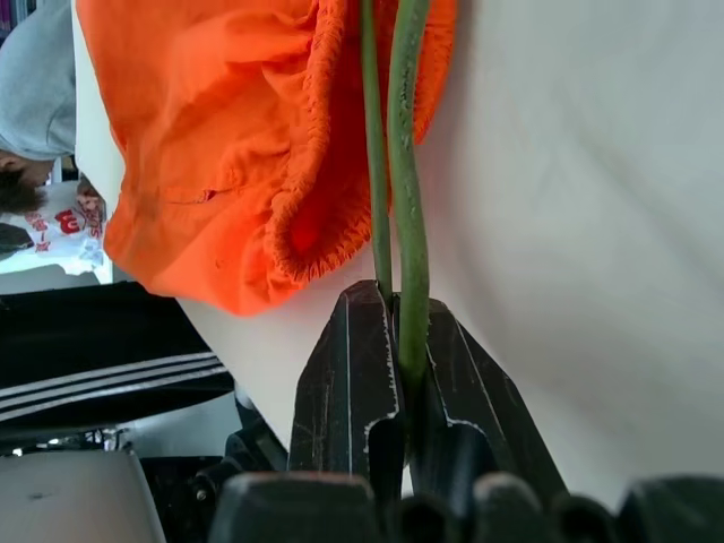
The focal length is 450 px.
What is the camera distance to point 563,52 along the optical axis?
98mm

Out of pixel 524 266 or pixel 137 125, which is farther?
pixel 137 125

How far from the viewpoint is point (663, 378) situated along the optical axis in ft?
0.289

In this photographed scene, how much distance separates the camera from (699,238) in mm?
82

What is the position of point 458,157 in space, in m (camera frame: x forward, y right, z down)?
(0.119, 0.027, -0.030)

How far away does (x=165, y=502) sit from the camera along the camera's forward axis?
1.030 feet

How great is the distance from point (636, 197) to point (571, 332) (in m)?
0.032

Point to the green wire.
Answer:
(407,170)

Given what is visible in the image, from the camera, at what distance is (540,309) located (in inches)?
4.15

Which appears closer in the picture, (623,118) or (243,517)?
(243,517)

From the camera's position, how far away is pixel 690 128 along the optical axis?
82mm

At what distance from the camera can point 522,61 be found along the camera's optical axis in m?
0.105

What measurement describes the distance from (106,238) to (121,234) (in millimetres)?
32

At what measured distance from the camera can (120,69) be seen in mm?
264

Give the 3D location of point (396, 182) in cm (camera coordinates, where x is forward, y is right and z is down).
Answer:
(7.0, 0.6, -1.4)

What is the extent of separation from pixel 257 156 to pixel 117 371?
2.339 ft

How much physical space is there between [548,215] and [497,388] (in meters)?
0.055

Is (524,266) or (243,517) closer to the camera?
(243,517)
